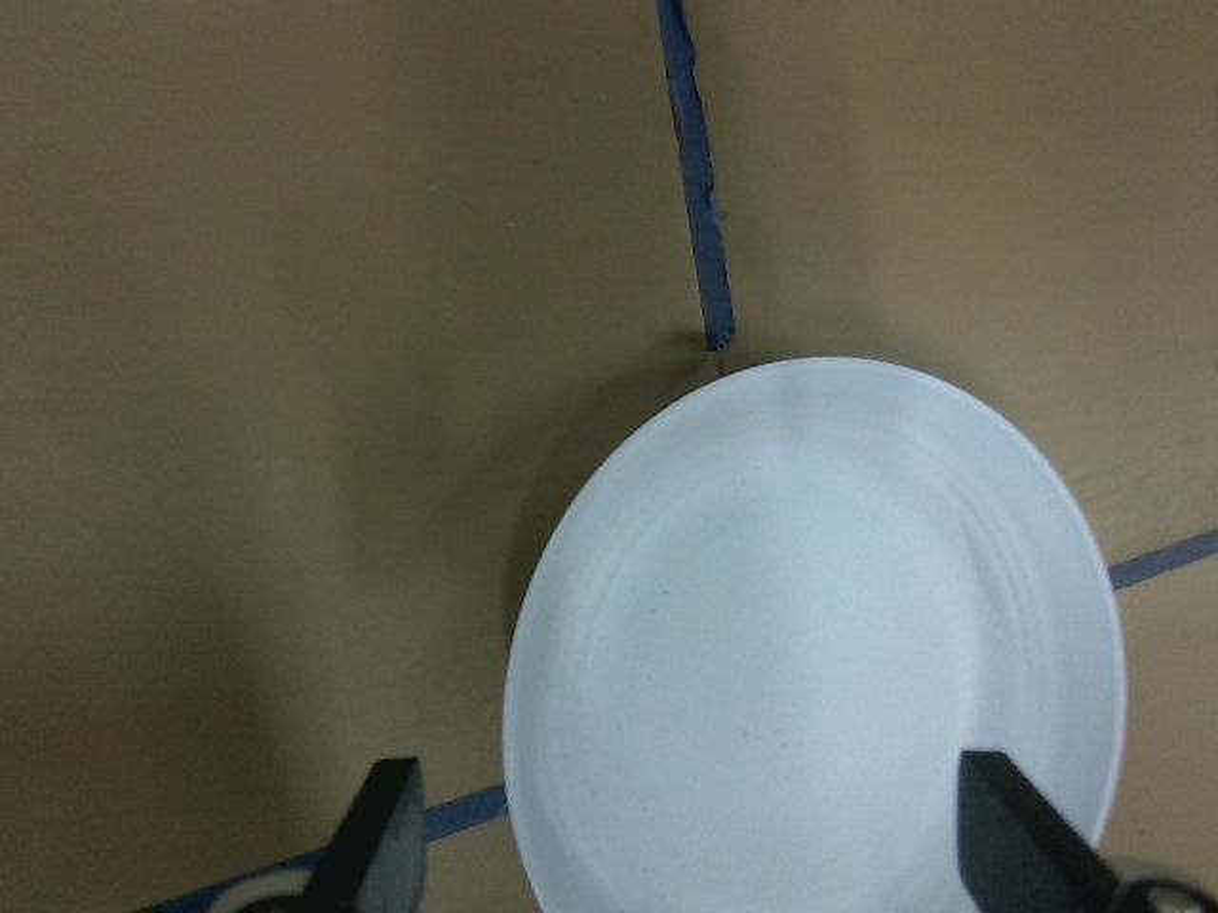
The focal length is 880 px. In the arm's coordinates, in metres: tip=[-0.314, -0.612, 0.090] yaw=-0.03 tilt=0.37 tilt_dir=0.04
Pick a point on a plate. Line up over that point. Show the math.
Plate: pixel (826, 581)
Spot straight below the gripper: (547, 645)
Offset right in the image ≈ 0.095 m
Offset up in the image ≈ 0.007 m
Image right, in the arm's axes = (cos(yaw), sin(yaw)) = (cos(-0.03), sin(-0.03)) = (1.000, -0.030)
Image up, in the arm's axes = (-sin(yaw), cos(yaw)) = (0.030, 1.000)
Move = offset right × image right + offset up × image up = 0.095 × (1.000, -0.030) + 0.007 × (0.030, 1.000) = (0.095, 0.004) m
Goal = tip + move = (-0.314, -0.612) + (0.095, 0.004) = (-0.219, -0.608) m
Length of the move = √(0.095² + 0.004²) = 0.095 m
Lined up to begin with (within 0.02 m)? 0.095 ≥ 0.02, so no
